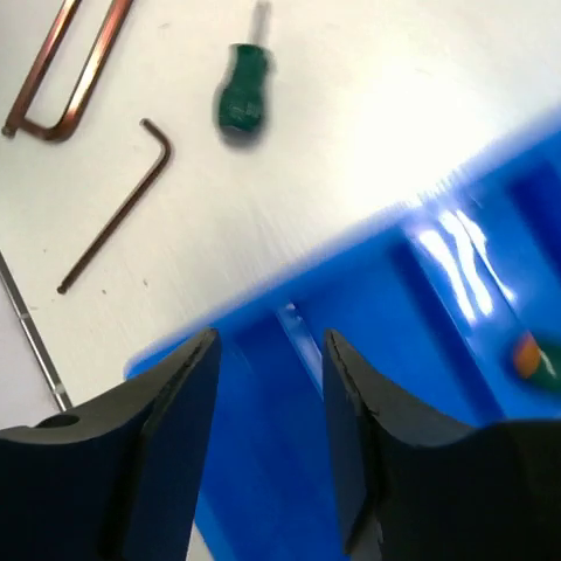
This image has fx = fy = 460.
Input: how much left or right till im lined up with the screwdriver at pixel (240, 99)
No need to be exact.
Output: left 3 centimetres
Input: What is the remaining forward travel for the fingers to reach the blue tray at pixel (544, 246)? No need to be exact.
Output: about 12 centimetres
Input: How far away from the fingertips is the thin dark hex key at pixel (160, 164)? No need to be exact.
Output: about 23 centimetres
Input: How deep is the screwdriver at pixel (240, 99) relative to the fingertips, in the gripper's pointing direction? No need to be exact.
Output: about 20 centimetres
